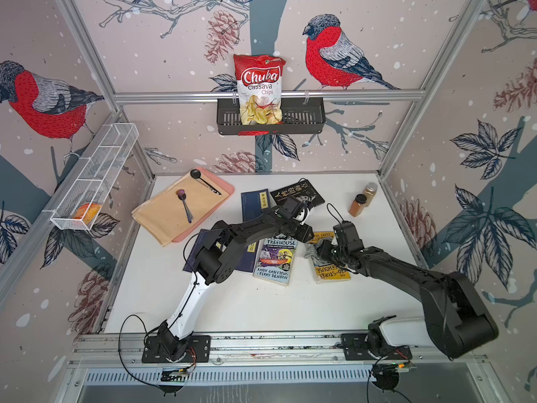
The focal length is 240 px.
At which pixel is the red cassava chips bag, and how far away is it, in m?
(261, 89), 0.831 m
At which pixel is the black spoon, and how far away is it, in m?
(195, 174), 1.214 m
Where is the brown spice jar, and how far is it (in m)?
(356, 206), 1.017 m
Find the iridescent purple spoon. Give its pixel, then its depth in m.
(181, 194), 1.136 m
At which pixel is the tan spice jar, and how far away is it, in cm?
(369, 190), 103.0 cm
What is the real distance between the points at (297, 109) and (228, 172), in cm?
48.6
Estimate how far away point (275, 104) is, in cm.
87.4
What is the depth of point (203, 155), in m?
1.21
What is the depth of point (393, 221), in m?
1.07
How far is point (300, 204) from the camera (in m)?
0.81
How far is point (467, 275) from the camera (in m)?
0.79
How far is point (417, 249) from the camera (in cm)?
101.9
